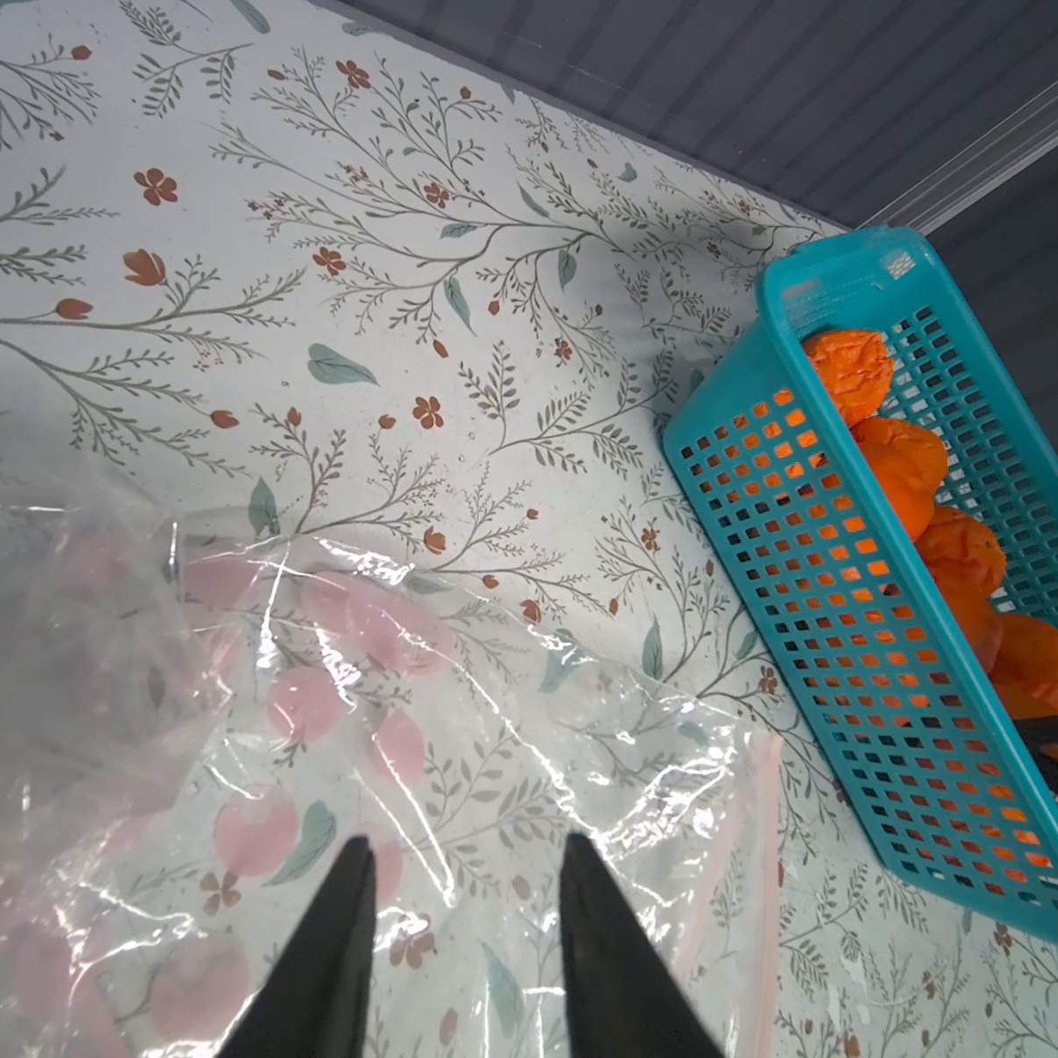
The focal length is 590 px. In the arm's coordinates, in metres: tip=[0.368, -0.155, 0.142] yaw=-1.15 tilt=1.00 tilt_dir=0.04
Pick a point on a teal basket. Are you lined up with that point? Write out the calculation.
Teal basket: pixel (808, 587)
Spot straight below the gripper: (276, 841)
Error right in the image ≈ 0.245 m
Error up in the image ≈ 0.107 m
Image right, in the arm's axes = (cos(yaw), sin(yaw)) = (cos(-1.15), sin(-1.15)) = (0.408, -0.913)
Image up, in the arm's axes = (-sin(yaw), cos(yaw)) = (0.913, 0.408)
Move = error right × image right + error up × image up = 0.245 × (0.408, -0.913) + 0.107 × (0.913, 0.408) = (0.198, -0.180) m
Goal = tip + move = (0.368, -0.155) + (0.198, -0.180) = (0.566, -0.335) m
Distance to move = √(0.198² + (-0.180)²) = 0.268 m
Lined up (within 0.02 m)? 0.268 ≥ 0.02, so no
